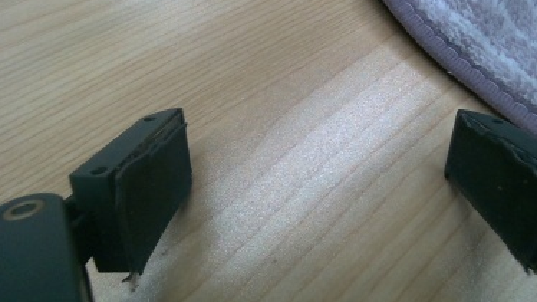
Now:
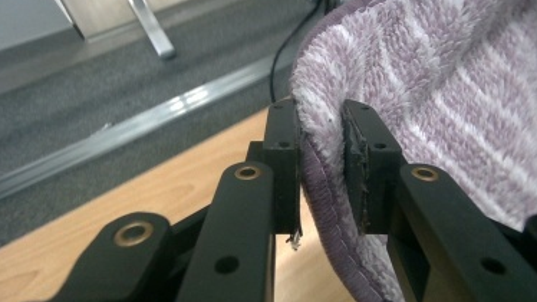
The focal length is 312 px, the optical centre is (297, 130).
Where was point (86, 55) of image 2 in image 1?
out of view
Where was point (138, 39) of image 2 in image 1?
out of view
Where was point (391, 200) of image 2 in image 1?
on the gripper
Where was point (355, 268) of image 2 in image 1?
out of view
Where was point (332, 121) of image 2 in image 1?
moved
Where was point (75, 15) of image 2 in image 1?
out of view
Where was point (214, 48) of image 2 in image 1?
out of view
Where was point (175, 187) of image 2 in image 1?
out of view
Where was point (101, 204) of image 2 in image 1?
out of view
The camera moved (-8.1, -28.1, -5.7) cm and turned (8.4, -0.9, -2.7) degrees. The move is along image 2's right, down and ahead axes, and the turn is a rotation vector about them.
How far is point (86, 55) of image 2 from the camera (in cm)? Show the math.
Match in image 1: out of view, so can't triangulate
Depth ≈ 128.4 cm
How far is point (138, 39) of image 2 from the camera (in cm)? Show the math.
Match in image 1: out of view, so can't triangulate
Depth ≈ 135.2 cm
